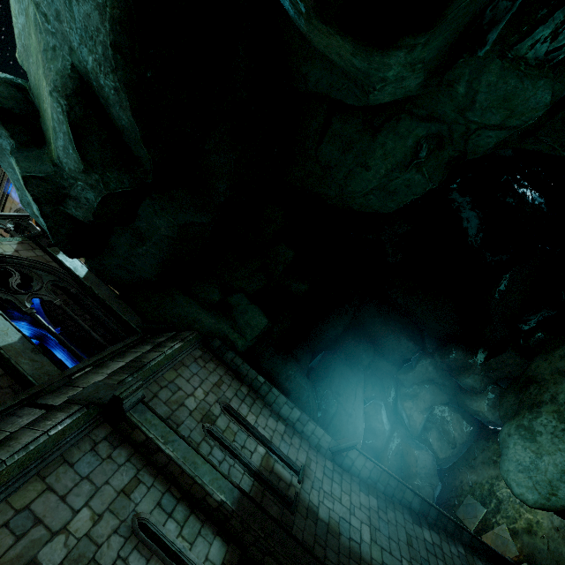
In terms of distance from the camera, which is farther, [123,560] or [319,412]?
[319,412]

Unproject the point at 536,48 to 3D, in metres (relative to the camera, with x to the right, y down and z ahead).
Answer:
(3.50, -3.22, 3.89)

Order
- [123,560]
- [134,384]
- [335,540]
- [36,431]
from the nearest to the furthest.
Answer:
1. [123,560]
2. [36,431]
3. [134,384]
4. [335,540]

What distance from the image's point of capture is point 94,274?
1005 cm

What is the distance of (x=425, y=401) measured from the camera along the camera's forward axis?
15.8 m

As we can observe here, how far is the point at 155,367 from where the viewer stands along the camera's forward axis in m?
7.64

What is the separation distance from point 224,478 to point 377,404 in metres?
12.5

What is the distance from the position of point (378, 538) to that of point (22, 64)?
47.2ft

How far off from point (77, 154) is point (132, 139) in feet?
3.65

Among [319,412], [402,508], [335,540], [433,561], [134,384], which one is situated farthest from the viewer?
[319,412]

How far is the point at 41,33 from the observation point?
16.0 feet

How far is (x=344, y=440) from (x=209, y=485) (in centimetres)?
581

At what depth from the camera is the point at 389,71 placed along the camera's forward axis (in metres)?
4.13

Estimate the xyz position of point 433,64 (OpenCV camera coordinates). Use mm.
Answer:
(2347, -3387, 4379)

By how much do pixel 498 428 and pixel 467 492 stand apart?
3629 millimetres

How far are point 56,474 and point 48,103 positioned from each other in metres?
6.75

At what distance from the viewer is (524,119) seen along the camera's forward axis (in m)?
4.86

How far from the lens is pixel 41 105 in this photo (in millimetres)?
5895

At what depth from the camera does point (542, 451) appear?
6664 mm

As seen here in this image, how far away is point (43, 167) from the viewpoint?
6.00 meters

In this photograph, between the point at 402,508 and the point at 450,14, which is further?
the point at 402,508

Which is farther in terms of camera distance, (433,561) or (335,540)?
(433,561)

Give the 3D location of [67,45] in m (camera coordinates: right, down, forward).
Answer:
(-3.54, -3.90, 4.65)
